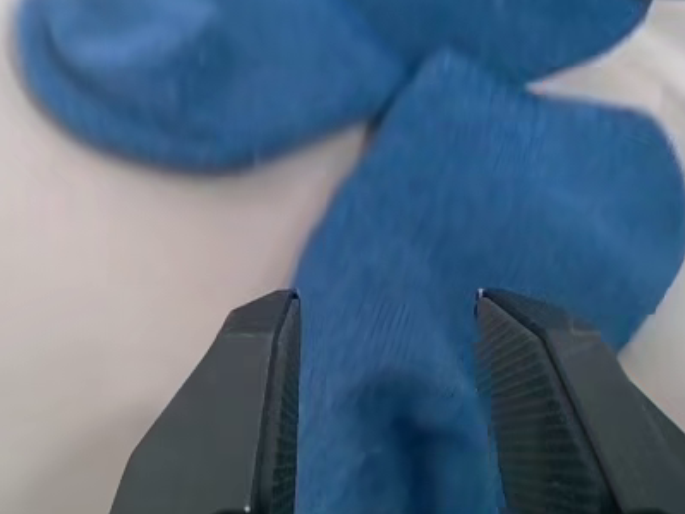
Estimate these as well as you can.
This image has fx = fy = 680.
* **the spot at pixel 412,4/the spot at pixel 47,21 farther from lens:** The spot at pixel 412,4
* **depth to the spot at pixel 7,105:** 15cm
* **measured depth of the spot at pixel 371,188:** 17cm
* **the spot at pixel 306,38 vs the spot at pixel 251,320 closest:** The spot at pixel 251,320
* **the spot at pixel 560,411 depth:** 7cm
